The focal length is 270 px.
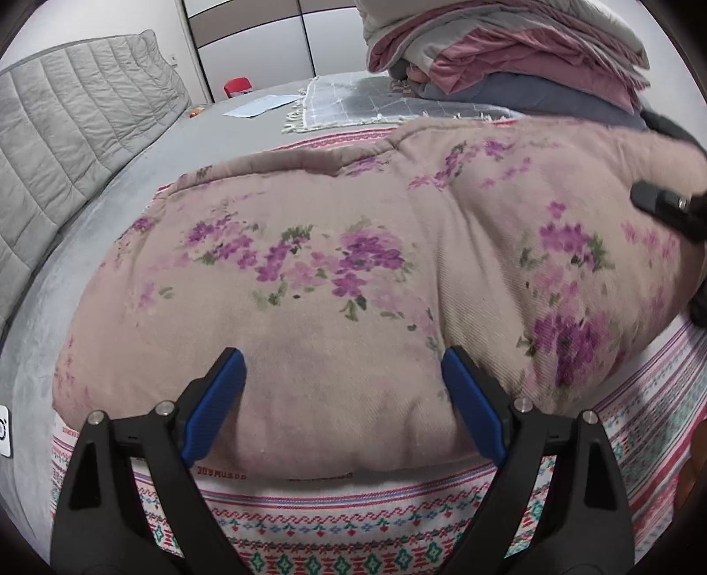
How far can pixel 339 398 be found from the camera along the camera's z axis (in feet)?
0.328

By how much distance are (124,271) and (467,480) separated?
28.6 centimetres

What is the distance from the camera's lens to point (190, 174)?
0.911 feet

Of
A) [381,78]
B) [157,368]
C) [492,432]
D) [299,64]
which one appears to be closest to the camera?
[492,432]

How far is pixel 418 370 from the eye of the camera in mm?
105

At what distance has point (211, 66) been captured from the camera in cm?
136.1

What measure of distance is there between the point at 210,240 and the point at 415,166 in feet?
0.569

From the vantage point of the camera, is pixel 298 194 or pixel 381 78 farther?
pixel 381 78

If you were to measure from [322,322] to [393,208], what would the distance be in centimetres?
9.3

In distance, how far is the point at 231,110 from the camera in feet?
2.734

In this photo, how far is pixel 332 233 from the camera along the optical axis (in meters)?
0.161

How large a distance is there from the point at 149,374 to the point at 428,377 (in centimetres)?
13.9

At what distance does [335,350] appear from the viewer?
11.2 centimetres

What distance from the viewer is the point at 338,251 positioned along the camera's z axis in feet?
0.485

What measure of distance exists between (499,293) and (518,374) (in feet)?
0.136

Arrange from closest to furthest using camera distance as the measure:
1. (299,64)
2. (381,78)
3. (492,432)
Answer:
(492,432), (381,78), (299,64)

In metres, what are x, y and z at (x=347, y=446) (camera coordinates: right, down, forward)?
(0.002, 0.065, 0.091)

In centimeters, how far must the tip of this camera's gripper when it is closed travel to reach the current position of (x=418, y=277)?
5.2

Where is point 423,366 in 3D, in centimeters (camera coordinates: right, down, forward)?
(3.4, 3.7, 10.7)

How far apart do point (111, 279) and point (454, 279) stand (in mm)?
249

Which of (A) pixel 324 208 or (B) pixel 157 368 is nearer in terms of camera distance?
(B) pixel 157 368

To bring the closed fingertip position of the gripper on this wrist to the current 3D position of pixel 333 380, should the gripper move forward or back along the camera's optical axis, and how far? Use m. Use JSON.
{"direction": "back", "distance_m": 0.026}

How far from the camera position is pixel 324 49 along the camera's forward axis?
1.394m

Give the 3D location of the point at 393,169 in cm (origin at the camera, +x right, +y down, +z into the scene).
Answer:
(4.3, -9.1, 21.3)

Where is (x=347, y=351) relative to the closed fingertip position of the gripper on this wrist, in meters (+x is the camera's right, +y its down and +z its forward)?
(0.002, -0.004, -0.019)

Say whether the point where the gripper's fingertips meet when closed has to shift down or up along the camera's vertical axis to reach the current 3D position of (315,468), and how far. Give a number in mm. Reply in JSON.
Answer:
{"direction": "down", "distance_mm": 44}

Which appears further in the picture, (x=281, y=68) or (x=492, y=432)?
(x=281, y=68)
